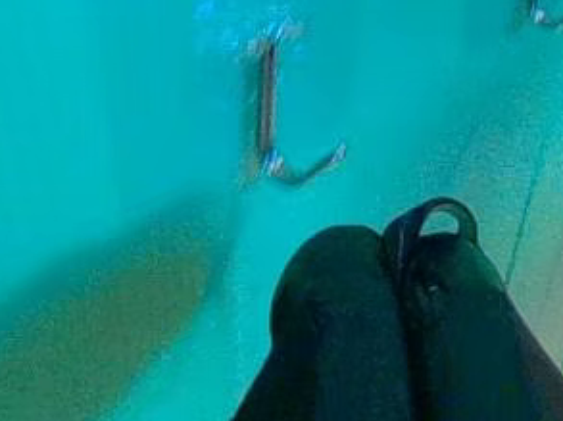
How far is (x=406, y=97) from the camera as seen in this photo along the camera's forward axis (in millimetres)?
160

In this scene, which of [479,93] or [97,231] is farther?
[479,93]

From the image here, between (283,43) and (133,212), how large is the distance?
0.035m

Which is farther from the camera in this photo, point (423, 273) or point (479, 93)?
point (479, 93)

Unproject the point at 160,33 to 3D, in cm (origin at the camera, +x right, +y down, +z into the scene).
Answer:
(-1.6, -2.3, 10.3)

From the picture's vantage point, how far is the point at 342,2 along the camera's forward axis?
12.8cm

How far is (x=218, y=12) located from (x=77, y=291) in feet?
0.143

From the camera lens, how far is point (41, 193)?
0.100 m

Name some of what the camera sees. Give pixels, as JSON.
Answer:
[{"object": "small dark ring", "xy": [435, 222]}]

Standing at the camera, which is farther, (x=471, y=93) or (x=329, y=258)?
(x=471, y=93)

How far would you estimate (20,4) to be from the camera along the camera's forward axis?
0.285 ft

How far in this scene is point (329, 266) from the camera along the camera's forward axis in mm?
94

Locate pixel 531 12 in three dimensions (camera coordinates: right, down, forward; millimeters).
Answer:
(61, -48, 189)

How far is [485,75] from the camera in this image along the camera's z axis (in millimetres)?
185

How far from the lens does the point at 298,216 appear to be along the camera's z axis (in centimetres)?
14.7

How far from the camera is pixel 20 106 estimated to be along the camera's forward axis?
92mm
